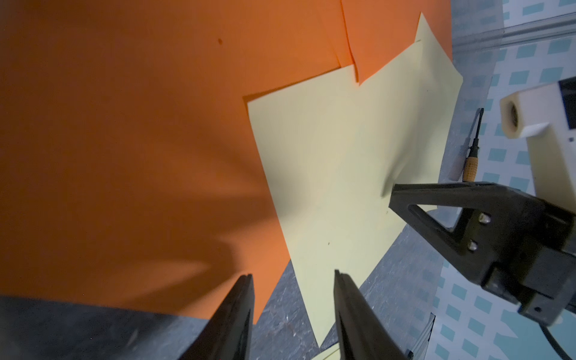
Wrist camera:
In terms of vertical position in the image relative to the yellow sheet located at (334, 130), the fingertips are further down.
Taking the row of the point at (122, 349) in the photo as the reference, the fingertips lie above it.
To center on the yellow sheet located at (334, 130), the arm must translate right.
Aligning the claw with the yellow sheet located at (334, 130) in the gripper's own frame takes 0.03 metres to the right and 0.05 metres up.
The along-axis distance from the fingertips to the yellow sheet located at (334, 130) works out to 0.07 metres.
